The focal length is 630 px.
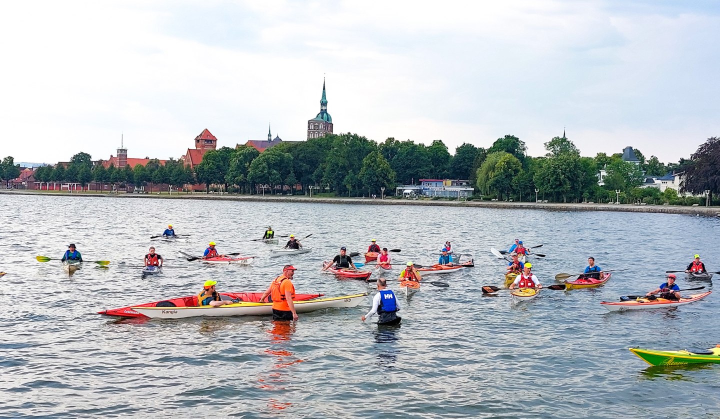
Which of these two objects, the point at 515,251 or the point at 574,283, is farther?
the point at 515,251

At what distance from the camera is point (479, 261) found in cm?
4209

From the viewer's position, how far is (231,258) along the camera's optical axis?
3741 centimetres

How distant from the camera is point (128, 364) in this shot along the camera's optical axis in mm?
16953

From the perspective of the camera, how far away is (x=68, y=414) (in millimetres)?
13672

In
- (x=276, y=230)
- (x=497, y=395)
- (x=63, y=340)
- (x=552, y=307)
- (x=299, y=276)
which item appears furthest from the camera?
(x=276, y=230)

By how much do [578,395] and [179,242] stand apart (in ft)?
136

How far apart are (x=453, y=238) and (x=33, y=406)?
164 ft

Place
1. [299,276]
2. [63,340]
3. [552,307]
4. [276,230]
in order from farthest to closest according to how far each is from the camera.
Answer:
[276,230] → [299,276] → [552,307] → [63,340]

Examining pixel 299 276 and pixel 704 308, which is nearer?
pixel 704 308

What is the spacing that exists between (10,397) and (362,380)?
27.0 ft

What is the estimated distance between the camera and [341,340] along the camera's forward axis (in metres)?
19.8

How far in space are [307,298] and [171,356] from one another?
22.1 feet

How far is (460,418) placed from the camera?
1383 centimetres

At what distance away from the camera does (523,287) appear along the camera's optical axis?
26.9 metres

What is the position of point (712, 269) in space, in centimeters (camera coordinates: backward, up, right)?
(-3956, -373, 2202)

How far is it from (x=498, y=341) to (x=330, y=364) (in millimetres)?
5867

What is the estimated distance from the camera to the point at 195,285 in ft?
97.4

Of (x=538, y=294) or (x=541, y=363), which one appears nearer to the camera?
(x=541, y=363)

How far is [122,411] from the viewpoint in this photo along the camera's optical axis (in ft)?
45.3

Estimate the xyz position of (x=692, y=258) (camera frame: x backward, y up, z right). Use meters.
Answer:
(-45.88, -3.57, 24.09)

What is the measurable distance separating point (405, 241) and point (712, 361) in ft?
132

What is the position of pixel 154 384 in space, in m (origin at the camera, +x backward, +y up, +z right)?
(-15.52, -4.28, -5.03)
